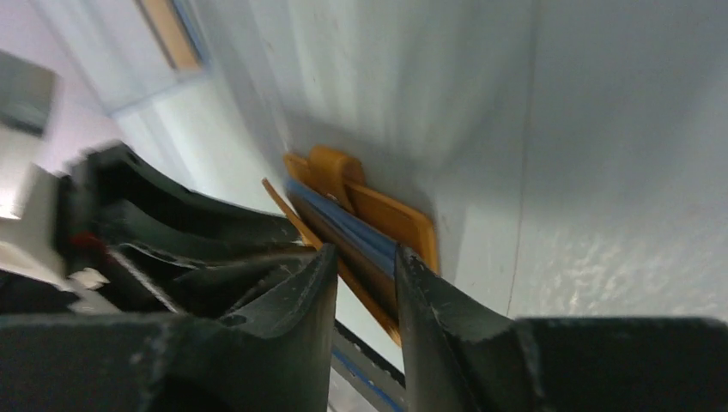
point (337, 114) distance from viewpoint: 16.0 cm
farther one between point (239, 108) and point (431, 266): point (239, 108)
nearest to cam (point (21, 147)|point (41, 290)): point (21, 147)
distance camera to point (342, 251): 17.9 cm
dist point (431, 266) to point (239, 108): 15.4 cm
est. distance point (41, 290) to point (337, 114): 14.8 cm
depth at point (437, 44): 10.6 cm
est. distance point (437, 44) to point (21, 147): 12.6 cm
